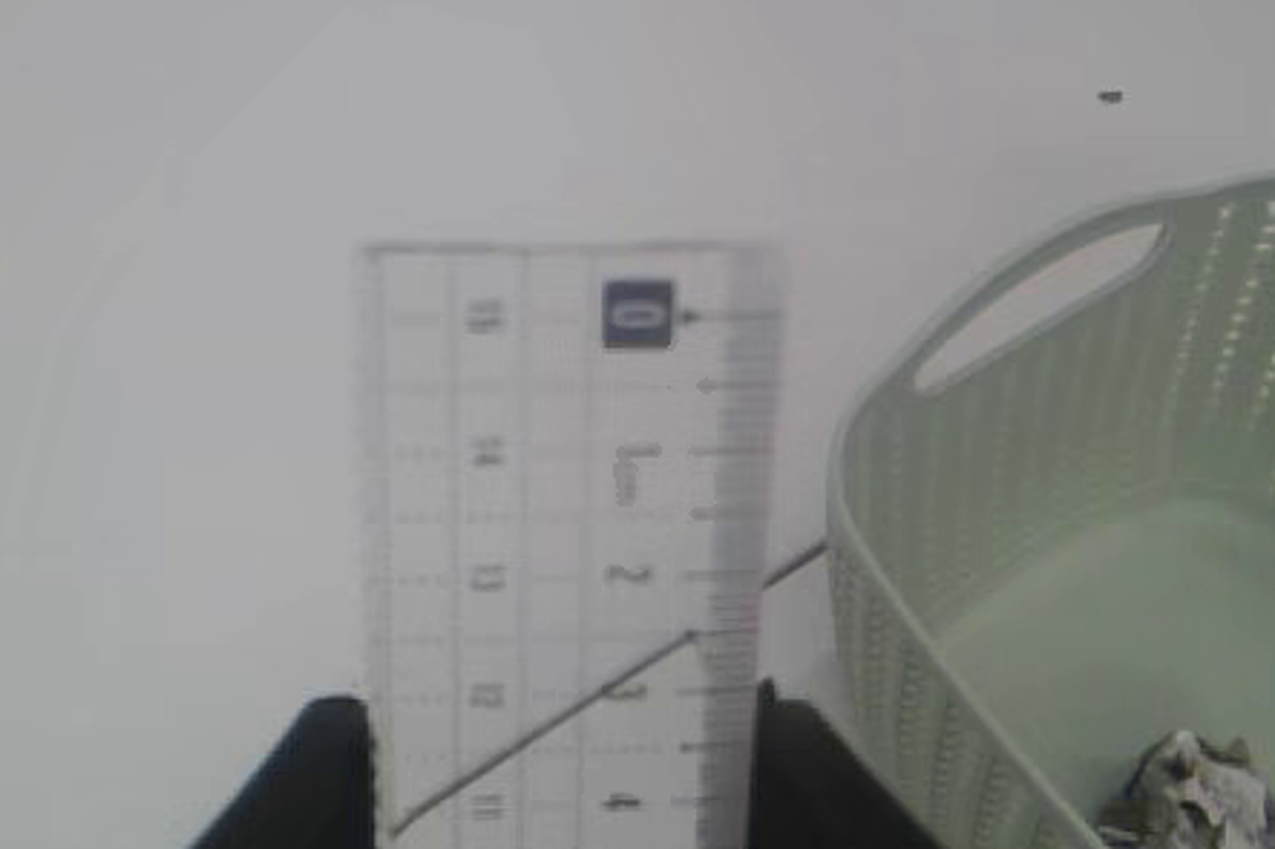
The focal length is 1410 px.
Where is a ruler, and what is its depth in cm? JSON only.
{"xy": [568, 412], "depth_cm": 10.4}
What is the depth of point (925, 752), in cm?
25.6
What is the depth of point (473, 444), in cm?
10.5
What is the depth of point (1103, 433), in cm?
32.8
